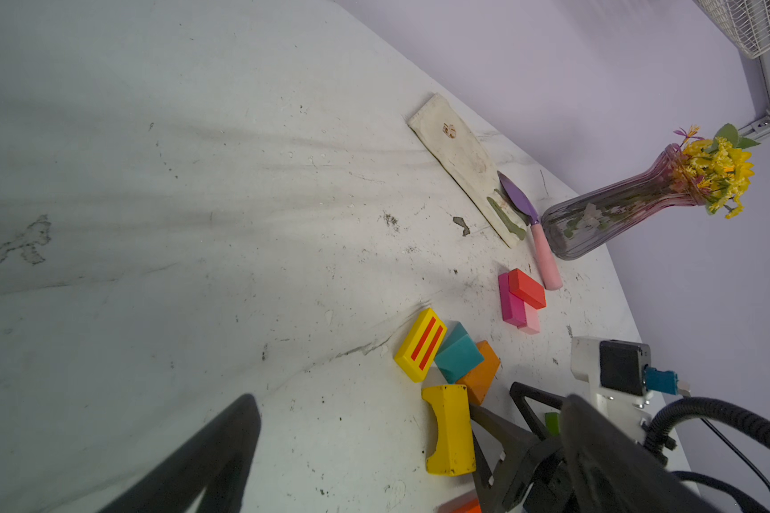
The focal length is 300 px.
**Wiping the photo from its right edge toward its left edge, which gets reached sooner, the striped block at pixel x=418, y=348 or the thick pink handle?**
the thick pink handle

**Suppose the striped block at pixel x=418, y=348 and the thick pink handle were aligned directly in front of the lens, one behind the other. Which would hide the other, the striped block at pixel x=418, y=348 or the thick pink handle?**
the striped block

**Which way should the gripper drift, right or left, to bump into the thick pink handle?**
right

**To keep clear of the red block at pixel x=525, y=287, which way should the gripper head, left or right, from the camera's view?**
left

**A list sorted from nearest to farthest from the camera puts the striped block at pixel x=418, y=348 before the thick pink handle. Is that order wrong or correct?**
correct

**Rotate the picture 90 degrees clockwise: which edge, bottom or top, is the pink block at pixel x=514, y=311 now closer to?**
bottom

